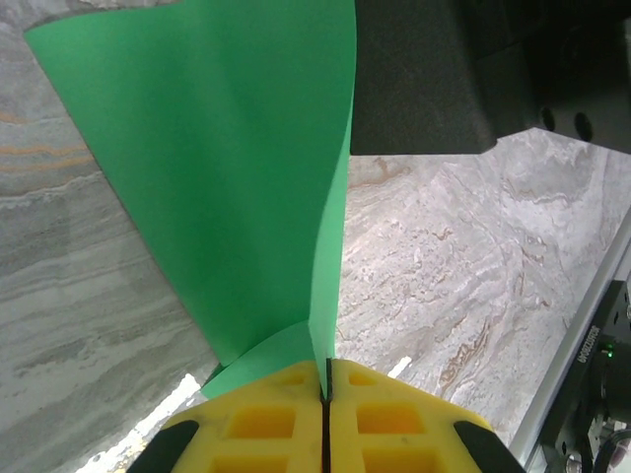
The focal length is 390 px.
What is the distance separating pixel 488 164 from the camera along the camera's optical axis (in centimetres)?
22.0

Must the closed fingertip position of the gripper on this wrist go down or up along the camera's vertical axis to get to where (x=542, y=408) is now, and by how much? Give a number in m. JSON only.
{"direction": "down", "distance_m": 0.086}

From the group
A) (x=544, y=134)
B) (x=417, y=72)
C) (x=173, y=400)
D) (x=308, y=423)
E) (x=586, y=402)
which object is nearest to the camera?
(x=308, y=423)

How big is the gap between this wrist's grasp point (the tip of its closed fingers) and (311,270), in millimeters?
37

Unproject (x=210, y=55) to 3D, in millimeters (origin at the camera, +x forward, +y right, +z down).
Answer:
(100, -29, -47)

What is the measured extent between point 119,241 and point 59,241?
1.3 cm

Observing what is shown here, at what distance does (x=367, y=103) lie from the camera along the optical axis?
0.297ft

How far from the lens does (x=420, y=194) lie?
179 mm

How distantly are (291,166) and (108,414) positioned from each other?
81 mm

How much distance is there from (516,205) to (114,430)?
0.778 feet

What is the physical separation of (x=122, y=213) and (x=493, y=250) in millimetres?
196

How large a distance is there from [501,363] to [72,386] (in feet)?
0.722

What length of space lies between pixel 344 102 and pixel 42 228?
7.7 centimetres

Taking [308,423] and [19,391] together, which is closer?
[308,423]

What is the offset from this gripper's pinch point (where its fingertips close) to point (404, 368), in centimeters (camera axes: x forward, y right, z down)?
(8.0, 3.6, 2.4)

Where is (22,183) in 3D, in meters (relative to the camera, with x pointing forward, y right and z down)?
(0.087, -0.068, -0.012)

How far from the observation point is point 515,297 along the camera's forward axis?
24.1 centimetres

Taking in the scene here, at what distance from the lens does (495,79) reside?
8.9cm

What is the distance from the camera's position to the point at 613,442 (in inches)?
12.24

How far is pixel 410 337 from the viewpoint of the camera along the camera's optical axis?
175 mm

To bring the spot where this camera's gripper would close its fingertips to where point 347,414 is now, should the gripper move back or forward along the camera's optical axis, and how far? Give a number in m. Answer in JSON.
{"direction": "back", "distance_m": 0.028}

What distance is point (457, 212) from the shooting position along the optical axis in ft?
0.654

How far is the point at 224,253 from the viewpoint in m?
0.111

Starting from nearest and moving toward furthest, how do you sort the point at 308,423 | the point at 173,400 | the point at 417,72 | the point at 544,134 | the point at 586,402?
the point at 308,423 → the point at 417,72 → the point at 173,400 → the point at 544,134 → the point at 586,402

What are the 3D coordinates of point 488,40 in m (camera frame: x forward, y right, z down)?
(0.086, 0.038, -0.044)

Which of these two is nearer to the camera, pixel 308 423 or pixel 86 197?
pixel 308 423
